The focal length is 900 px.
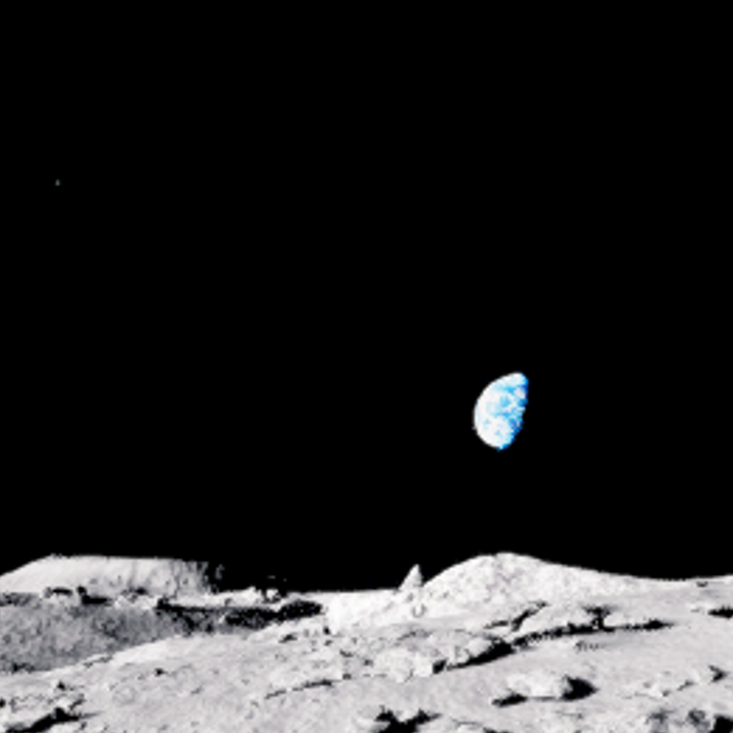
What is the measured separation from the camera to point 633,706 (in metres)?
13.6

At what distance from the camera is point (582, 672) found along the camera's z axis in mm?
15542

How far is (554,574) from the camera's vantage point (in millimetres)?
26927

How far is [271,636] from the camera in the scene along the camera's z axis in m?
33.4

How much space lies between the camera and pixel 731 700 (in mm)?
13083

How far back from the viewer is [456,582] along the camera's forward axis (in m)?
28.2

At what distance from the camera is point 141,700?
21894 millimetres

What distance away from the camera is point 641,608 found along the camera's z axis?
20.5 meters

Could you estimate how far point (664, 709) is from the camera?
487 inches
